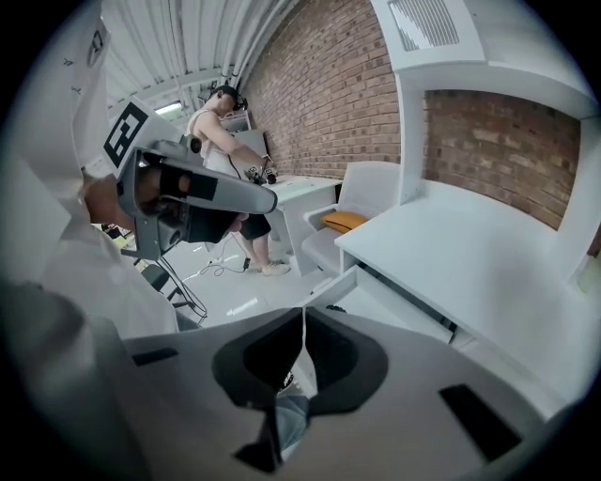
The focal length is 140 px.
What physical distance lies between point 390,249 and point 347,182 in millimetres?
785

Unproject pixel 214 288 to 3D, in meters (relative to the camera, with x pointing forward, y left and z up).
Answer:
(1.339, 0.955, -0.529)

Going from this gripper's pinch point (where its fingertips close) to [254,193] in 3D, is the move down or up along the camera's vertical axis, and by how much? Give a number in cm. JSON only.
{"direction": "up", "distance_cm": 9.4}

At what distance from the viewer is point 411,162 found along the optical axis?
0.446 metres

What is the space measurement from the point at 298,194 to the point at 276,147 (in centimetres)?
142.9

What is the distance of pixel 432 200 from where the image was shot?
49.8cm

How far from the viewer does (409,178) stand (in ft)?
1.568

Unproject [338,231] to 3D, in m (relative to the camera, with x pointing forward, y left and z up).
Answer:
(1.001, -0.250, 0.058)

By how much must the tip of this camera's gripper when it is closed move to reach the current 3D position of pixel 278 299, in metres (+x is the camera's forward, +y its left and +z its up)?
(1.036, 0.206, -0.452)

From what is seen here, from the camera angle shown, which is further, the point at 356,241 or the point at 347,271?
the point at 347,271

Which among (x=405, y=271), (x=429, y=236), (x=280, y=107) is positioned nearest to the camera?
(x=405, y=271)

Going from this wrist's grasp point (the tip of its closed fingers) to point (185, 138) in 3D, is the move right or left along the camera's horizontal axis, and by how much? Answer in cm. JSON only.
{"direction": "left", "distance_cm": 12.6}

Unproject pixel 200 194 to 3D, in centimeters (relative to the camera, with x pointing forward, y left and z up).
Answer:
(10.2, 8.7, 3.8)

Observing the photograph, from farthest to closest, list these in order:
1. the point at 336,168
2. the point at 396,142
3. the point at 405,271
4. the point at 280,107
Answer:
the point at 280,107 > the point at 336,168 > the point at 396,142 > the point at 405,271

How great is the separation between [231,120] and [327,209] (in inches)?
99.85

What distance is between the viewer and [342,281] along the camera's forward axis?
0.429m

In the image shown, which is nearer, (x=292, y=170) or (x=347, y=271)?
(x=347, y=271)

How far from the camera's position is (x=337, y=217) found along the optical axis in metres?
0.967

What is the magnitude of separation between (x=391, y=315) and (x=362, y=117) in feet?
3.482

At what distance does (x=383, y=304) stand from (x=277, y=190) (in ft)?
3.006

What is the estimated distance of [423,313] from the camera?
0.271 meters

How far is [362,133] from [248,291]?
5.138 ft

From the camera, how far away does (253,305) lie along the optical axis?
44.14 inches

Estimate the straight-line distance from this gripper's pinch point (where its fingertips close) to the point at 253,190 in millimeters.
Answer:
104

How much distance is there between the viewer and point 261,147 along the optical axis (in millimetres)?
2003

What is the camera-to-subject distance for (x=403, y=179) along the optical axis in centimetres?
45.2
